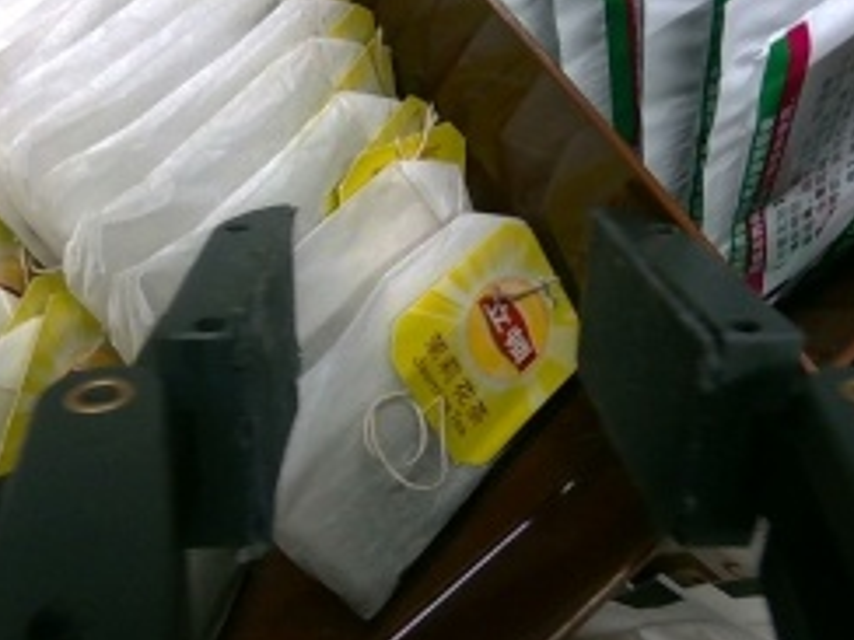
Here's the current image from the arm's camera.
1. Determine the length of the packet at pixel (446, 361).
5.9 cm
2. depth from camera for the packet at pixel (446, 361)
11.0 cm
